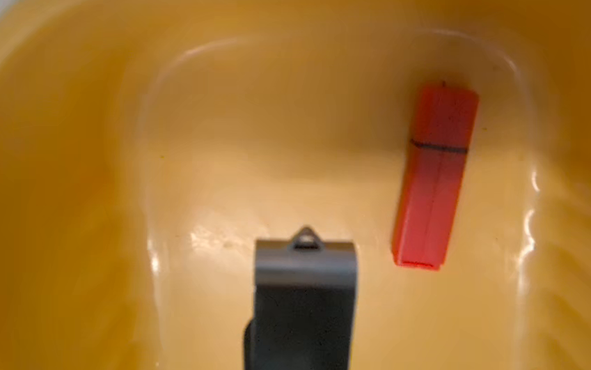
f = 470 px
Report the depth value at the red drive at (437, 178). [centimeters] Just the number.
14.6
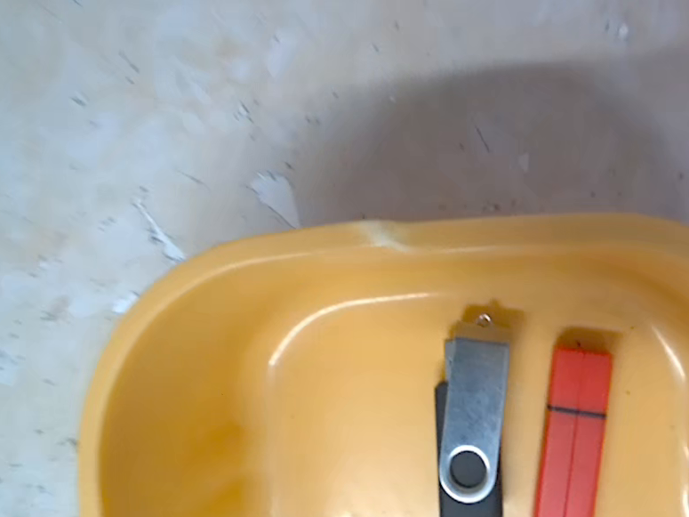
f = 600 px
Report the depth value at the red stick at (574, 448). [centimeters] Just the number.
16.1
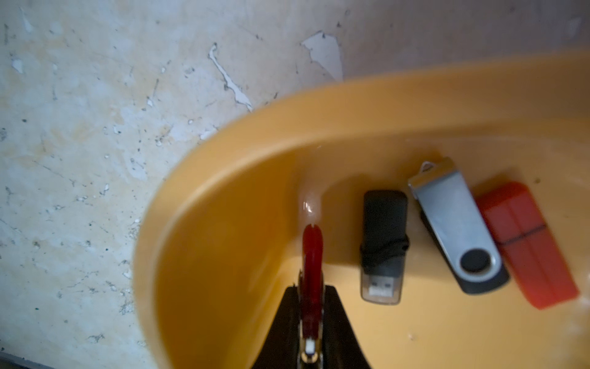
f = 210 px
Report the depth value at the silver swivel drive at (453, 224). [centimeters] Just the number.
7.9
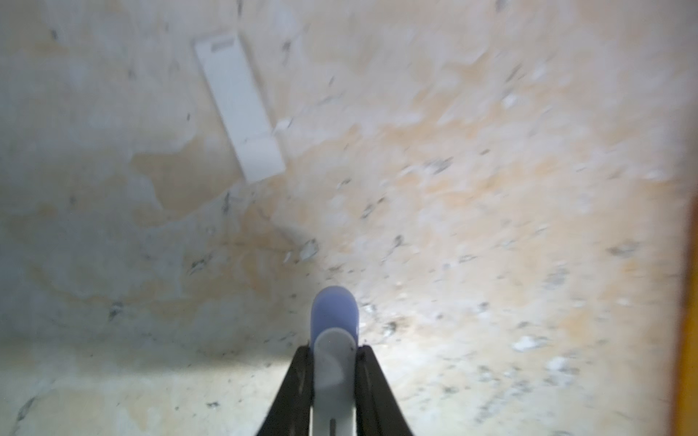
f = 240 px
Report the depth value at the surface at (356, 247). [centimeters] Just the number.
12.2
